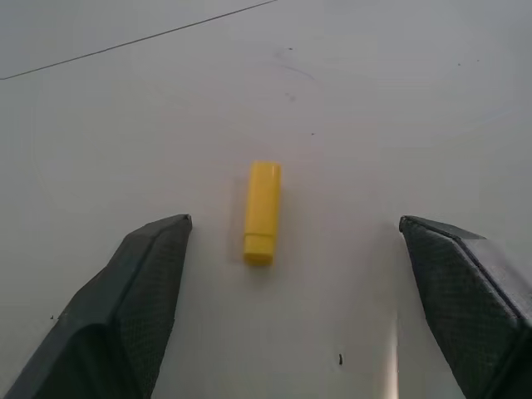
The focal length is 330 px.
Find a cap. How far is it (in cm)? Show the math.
Position in the image: (261, 211)
Edges: (258, 265), (266, 162)
Size in the image = √((266 − 258)² + (265 − 162)²) = 103 px
Real size ≈ 3.2 cm
Distance = focal length × real size / size in the image = 330 × 3.2 / 103 = 10.3 cm
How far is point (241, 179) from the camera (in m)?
0.113
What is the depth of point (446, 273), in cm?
7.4
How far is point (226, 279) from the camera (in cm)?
9.7
